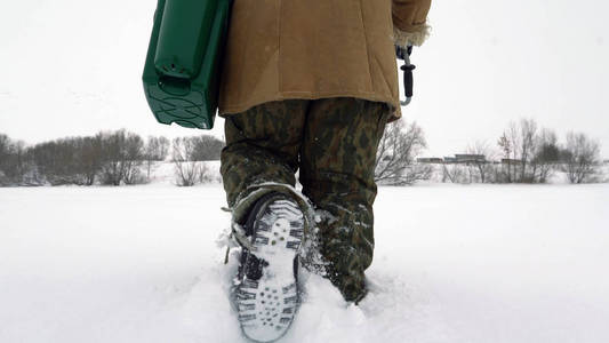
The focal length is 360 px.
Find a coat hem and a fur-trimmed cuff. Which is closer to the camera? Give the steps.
Coat hem: at (310, 95), depth ≈ 111.5 cm
Fur-trimmed cuff: at (410, 36), depth ≈ 150.4 cm
Compare the depths: 111.5 < 150.4
Closer: coat hem
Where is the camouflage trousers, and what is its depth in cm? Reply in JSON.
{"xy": [321, 168], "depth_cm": 124.5}
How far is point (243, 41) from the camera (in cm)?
115.4
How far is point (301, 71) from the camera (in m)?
1.119
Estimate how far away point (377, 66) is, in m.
1.170
